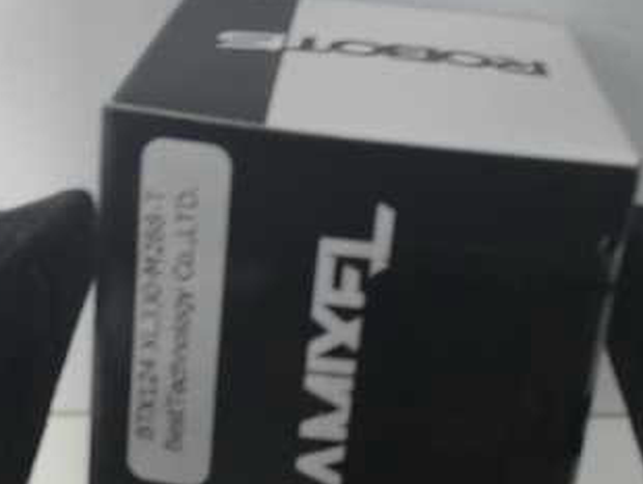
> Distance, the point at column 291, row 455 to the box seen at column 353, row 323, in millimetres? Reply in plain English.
~17 millimetres
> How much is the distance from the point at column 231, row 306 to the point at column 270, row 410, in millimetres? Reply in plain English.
That's roughly 13 millimetres.
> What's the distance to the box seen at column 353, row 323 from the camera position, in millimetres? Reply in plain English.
Maybe 140 millimetres.
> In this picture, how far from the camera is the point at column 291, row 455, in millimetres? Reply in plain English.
About 146 millimetres from the camera.
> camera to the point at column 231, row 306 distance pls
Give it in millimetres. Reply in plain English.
140 millimetres, roughly.
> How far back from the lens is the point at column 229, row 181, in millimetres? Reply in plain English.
Looks like 135 millimetres.
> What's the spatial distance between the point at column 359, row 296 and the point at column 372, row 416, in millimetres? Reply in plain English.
It's about 14 millimetres.
